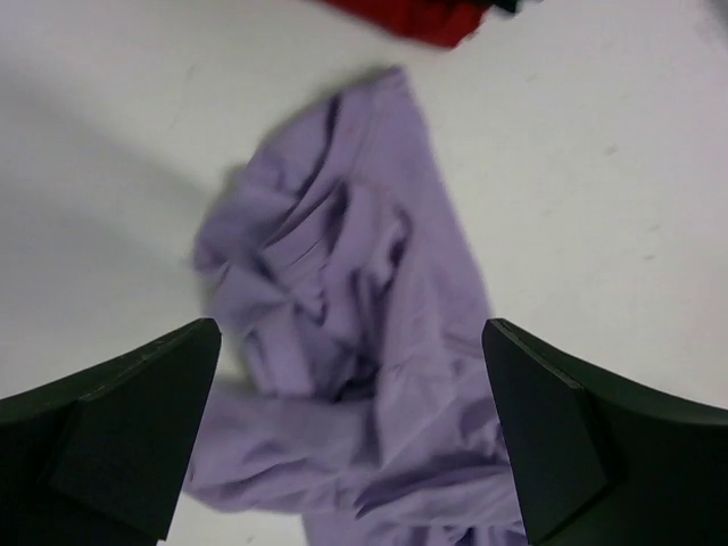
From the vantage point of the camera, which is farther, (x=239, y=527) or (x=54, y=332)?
(x=239, y=527)

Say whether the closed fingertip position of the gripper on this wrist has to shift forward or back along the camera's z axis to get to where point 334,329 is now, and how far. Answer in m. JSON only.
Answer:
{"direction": "forward", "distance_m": 0.124}

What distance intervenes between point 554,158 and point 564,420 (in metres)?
0.30

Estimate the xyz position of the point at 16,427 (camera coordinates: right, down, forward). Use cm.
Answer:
(-5.2, 2.2, 6.5)

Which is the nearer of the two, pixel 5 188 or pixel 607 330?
pixel 5 188

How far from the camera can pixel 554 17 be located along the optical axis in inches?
13.01

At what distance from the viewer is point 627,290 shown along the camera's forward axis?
39.0 cm

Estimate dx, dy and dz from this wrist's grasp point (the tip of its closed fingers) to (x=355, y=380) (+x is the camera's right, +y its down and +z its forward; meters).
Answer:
(-0.002, 0.048, 0.133)

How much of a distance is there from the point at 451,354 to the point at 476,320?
37mm

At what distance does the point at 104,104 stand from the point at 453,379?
0.27 metres

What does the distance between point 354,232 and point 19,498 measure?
0.21 meters

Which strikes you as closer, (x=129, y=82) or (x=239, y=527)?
(x=129, y=82)

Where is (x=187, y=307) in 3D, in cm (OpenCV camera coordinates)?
(-10.7, 1.7, 26.2)

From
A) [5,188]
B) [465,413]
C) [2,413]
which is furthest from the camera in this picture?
[465,413]

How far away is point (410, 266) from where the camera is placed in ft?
0.93

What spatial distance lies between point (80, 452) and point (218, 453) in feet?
0.68

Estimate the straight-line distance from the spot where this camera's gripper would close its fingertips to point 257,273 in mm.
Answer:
130

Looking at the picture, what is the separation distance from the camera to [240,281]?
0.26 metres

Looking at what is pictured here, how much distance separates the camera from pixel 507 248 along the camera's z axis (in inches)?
13.35

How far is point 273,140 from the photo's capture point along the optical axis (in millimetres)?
267

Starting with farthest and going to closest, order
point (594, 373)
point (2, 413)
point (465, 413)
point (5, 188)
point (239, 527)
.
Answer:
point (465, 413)
point (239, 527)
point (5, 188)
point (594, 373)
point (2, 413)

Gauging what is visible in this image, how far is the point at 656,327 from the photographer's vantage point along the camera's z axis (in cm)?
40.9

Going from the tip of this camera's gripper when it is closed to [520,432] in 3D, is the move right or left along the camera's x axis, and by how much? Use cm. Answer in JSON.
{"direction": "right", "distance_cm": 4.6}

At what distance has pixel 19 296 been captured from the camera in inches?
9.15

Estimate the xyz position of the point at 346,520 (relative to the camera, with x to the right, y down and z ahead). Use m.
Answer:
(-0.015, 0.173, 0.317)

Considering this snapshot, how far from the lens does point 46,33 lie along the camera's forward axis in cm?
22.4

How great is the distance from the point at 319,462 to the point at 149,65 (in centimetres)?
25.1
